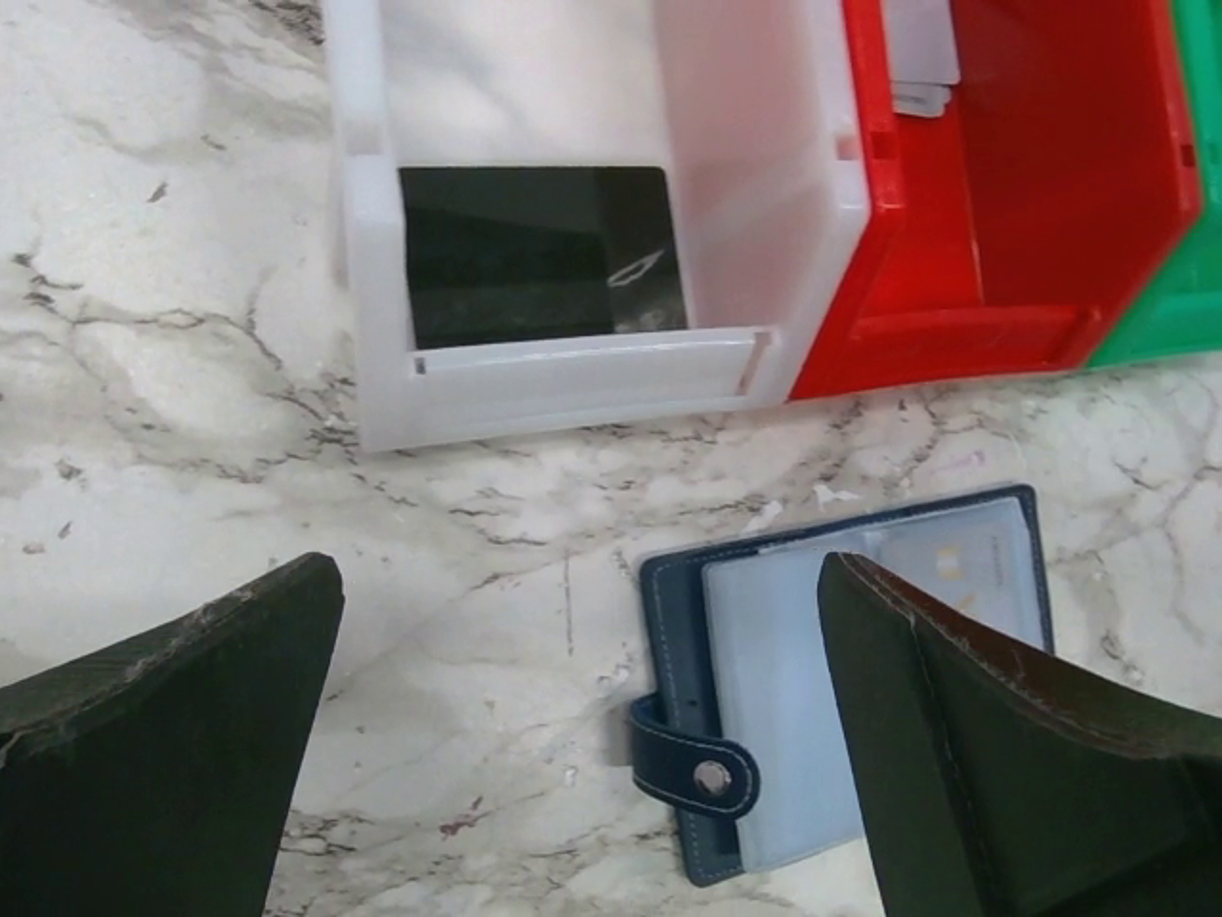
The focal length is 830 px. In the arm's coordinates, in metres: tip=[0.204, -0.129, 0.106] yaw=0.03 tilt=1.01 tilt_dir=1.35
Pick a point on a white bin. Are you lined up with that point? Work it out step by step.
White bin: at (569, 373)
Going straight down, the gripper lands at: (475, 561)
Offset right in the image ≈ 0.014 m
Offset up in the image ≈ 0.048 m
Image right, in the arm's axes = (cos(yaw), sin(yaw)) = (cos(0.03), sin(0.03)) = (1.000, 0.030)
Image up, in the arm's axes = (-sin(yaw), cos(yaw)) = (-0.030, 1.000)
Move = offset right × image right + offset up × image up = 0.014 × (1.000, 0.030) + 0.048 × (-0.030, 1.000) = (0.013, 0.048) m
Target = tip + move = (0.204, -0.129) + (0.013, 0.048) = (0.217, -0.081) m
Distance to move = √(0.013² + 0.048²) = 0.050 m
Lined up (within 0.02 m)? 0.050 ≥ 0.02, so no
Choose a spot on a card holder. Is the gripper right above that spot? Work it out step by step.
Card holder: at (779, 660)
Going straight down, the gripper lands at: (475, 561)
Offset right in the image ≈ 0.093 m
Offset up in the image ≈ -0.032 m
Image right, in the arm's axes = (cos(yaw), sin(yaw)) = (cos(0.03), sin(0.03)) = (1.000, 0.030)
Image up, in the arm's axes = (-sin(yaw), cos(yaw)) = (-0.030, 1.000)
Move = offset right × image right + offset up × image up = 0.093 × (1.000, 0.030) + (-0.032) × (-0.030, 1.000) = (0.094, -0.029) m
Target = tip + move = (0.204, -0.129) + (0.094, -0.029) = (0.298, -0.158) m
Distance to move = √(0.094² + (-0.029)²) = 0.098 m
Lined up (within 0.02 m)? 0.098 ≥ 0.02, so no
